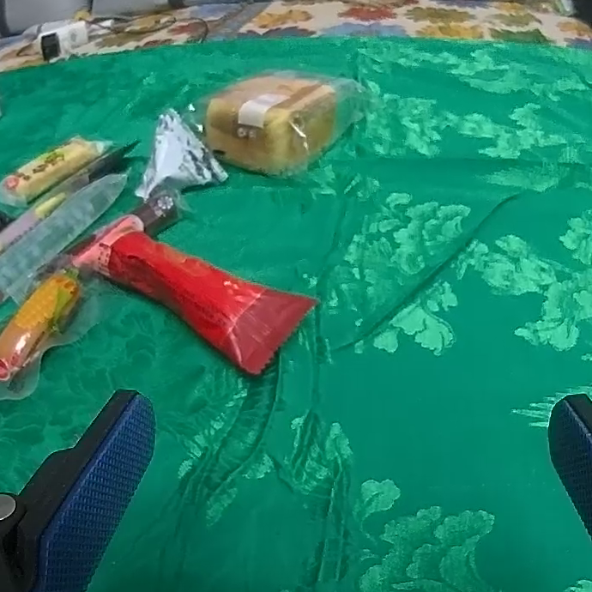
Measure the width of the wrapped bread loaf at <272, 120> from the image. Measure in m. 0.11 meters.
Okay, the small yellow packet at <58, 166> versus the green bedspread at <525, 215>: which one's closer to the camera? The green bedspread.
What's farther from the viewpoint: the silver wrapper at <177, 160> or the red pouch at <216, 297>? The silver wrapper.
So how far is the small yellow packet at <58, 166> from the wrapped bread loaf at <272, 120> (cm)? 18 centimeters.
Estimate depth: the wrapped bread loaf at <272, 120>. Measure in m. 0.33 meters.
